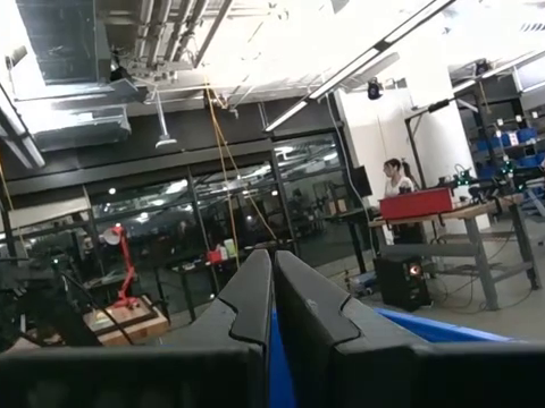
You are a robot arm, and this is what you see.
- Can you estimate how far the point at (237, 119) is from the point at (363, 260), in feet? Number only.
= 8.6
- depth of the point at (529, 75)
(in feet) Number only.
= 17.4
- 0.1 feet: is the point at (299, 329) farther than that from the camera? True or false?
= True
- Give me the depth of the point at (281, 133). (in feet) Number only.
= 18.0
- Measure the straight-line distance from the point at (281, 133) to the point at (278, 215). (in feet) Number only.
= 4.0
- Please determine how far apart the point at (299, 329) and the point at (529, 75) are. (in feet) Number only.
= 21.5
